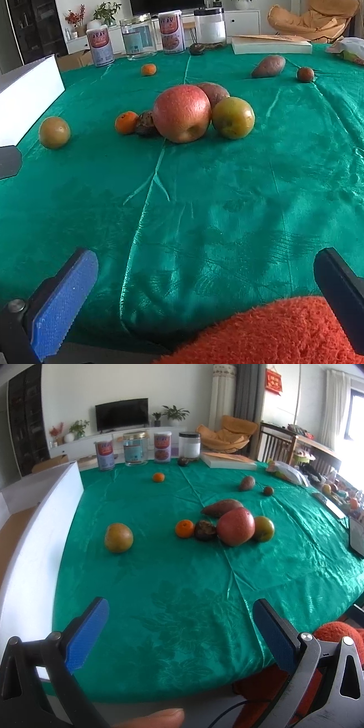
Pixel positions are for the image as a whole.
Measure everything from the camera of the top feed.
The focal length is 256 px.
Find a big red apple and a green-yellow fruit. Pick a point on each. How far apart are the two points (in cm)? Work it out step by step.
Big red apple: at (182, 113), depth: about 26.6 cm
Green-yellow fruit: at (233, 118), depth: about 27.3 cm
Offset across the image: about 5.5 cm
Depth offset = 27.3 - 26.6 = 0.7 cm
Distance = sqrt(offset across the image^2 + depth offset^2) = sqrt(5.5^2 + 0.7^2) = 5.5 cm
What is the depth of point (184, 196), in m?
0.24
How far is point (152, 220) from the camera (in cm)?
21.9
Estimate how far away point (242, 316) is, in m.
0.14
